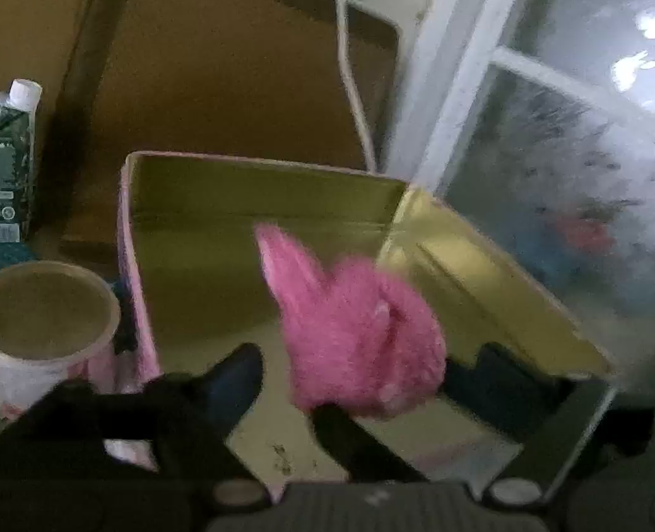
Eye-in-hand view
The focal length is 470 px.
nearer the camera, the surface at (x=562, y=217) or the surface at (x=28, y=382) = surface at (x=28, y=382)
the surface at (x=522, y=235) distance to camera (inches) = 19
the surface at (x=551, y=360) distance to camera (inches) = 13
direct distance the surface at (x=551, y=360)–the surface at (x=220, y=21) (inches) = 15
